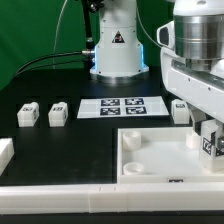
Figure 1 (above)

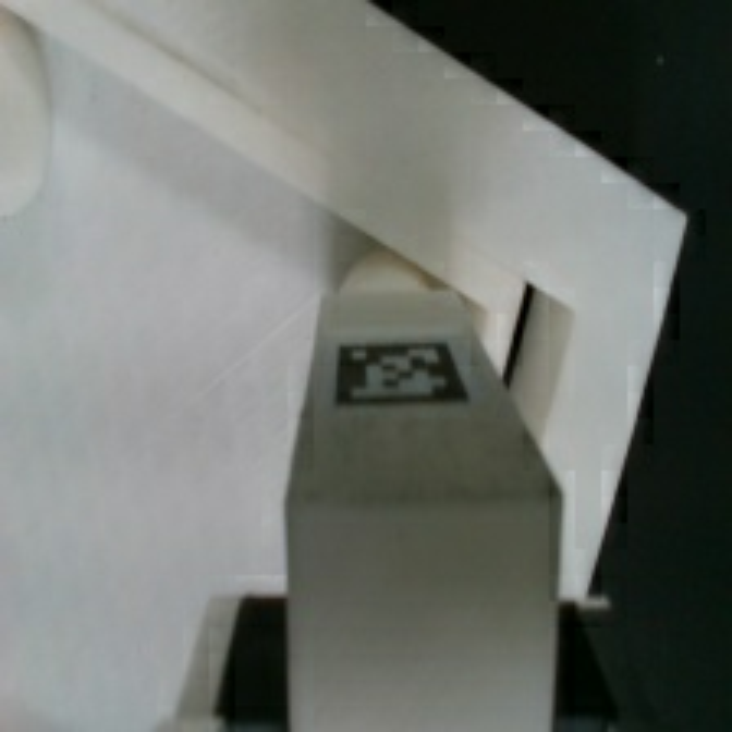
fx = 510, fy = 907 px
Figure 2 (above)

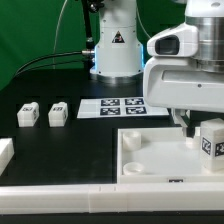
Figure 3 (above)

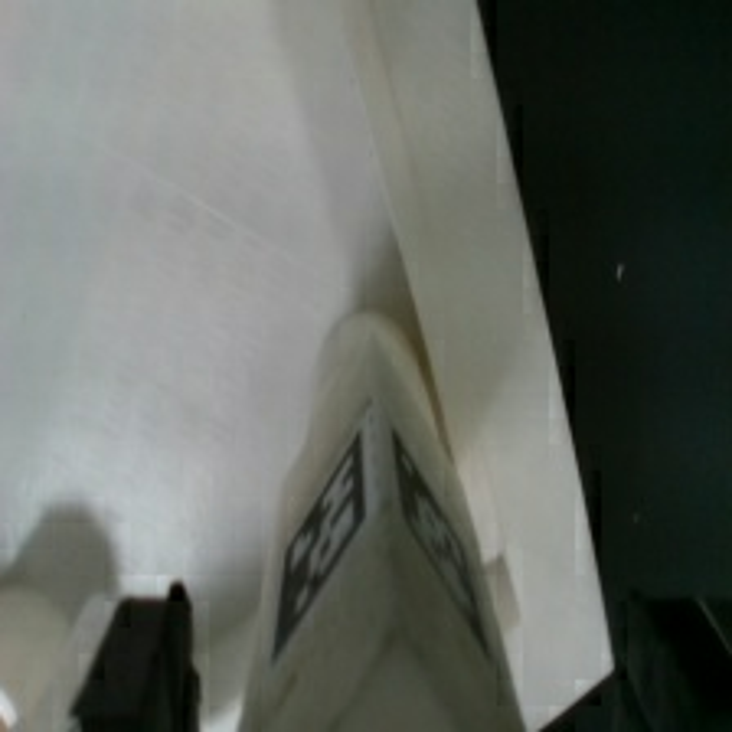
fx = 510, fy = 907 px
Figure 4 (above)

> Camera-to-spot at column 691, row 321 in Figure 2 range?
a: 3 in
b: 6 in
b
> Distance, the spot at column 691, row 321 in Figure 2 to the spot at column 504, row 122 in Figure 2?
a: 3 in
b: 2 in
a
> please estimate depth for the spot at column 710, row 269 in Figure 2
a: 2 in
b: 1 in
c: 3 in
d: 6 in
d
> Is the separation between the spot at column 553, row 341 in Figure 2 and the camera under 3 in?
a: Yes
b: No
b
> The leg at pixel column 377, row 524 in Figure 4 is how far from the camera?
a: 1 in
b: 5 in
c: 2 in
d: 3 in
d
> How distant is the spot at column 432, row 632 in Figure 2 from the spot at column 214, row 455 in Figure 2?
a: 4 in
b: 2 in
a
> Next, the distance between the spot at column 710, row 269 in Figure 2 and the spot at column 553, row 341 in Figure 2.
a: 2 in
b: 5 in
a
